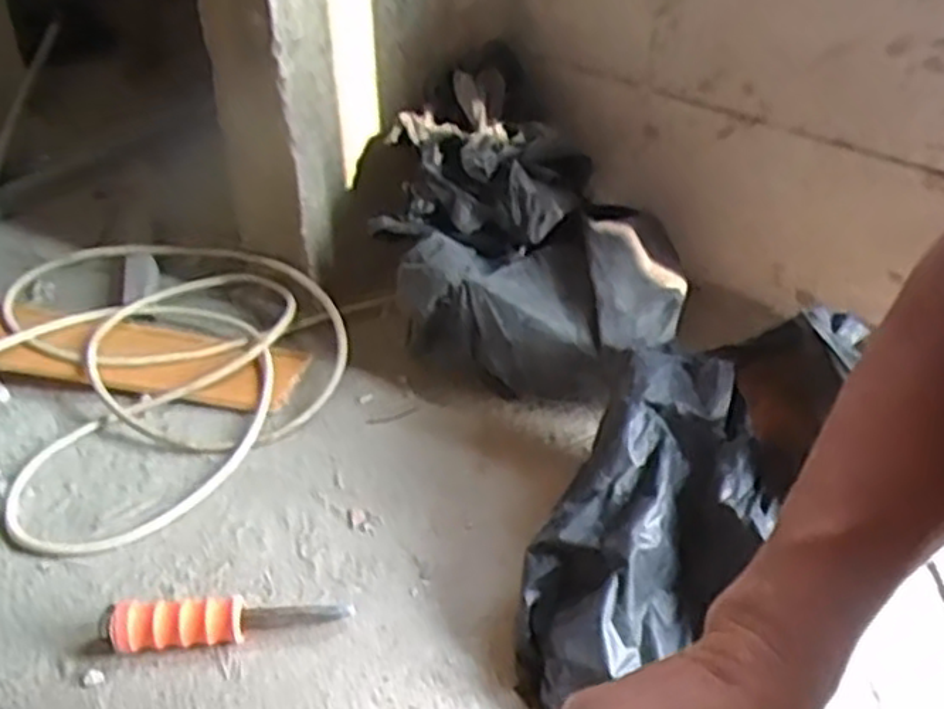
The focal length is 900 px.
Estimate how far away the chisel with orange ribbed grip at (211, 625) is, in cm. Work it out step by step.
Endpoints: (99, 627), (352, 615)
Real size ≈ 18.4 cm
Size in the image = sqrt((352 - 99)^2 + (627 - 615)^2) = 253 px
Depth = focal length * real size / size in the image = 900 * 18.4 / 253 = 65.5 cm
